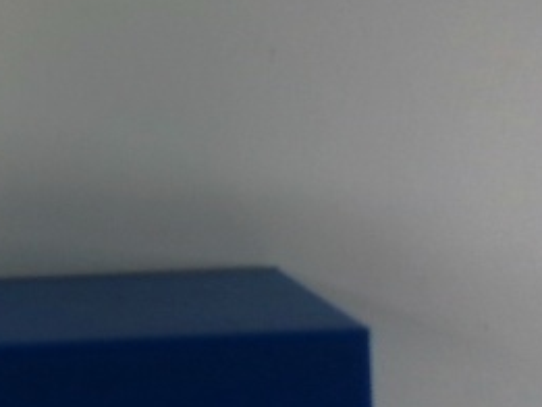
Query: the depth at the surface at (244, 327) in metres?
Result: 0.111
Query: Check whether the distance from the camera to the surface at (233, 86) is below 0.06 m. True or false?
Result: false
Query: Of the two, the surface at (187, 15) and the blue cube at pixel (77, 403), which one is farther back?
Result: surface at (187, 15)
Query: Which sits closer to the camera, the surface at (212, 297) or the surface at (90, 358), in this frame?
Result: surface at (90, 358)
